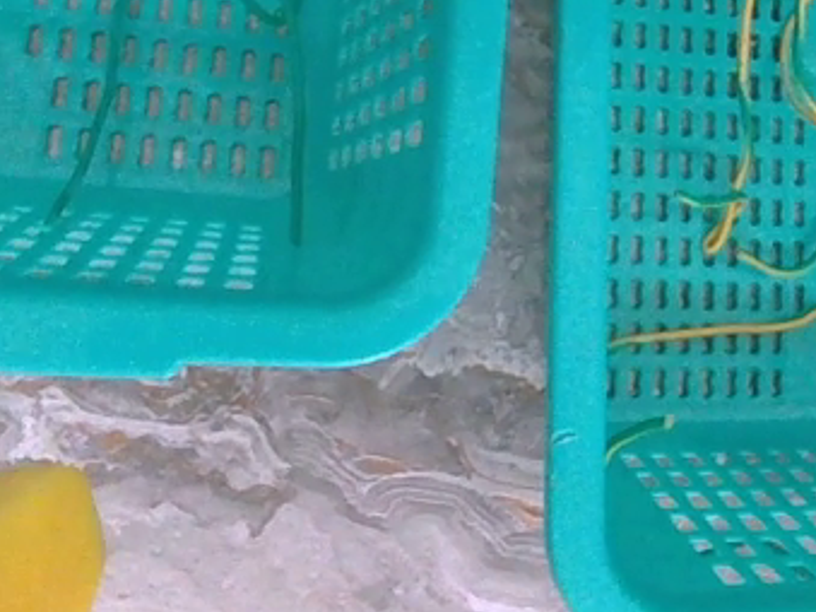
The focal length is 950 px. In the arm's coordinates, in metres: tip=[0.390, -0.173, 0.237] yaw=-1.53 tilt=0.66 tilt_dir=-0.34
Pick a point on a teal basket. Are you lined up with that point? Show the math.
Teal basket: pixel (795, 526)
Spot straight below the gripper: (350, 384)
Gap right in the image: about 0.119 m
Gap up in the image: about -0.038 m
Image right, in the arm's axes = (cos(yaw), sin(yaw)) = (cos(-1.53), sin(-1.53)) = (0.041, -0.999)
Image up, in the arm's axes = (-sin(yaw), cos(yaw)) = (0.999, 0.041)
Move = gap right * image right + gap up * image up = 0.119 * (0.041, -0.999) + (-0.038) * (0.999, 0.041) = (-0.033, -0.120) m
Goal = tip + move = (0.390, -0.173) + (-0.033, -0.120) = (0.357, -0.293) m
Distance to move = sqrt((-0.033)^2 + (-0.120)^2) = 0.124 m
Lined up (within 0.02 m)? 0.124 >= 0.02, so no
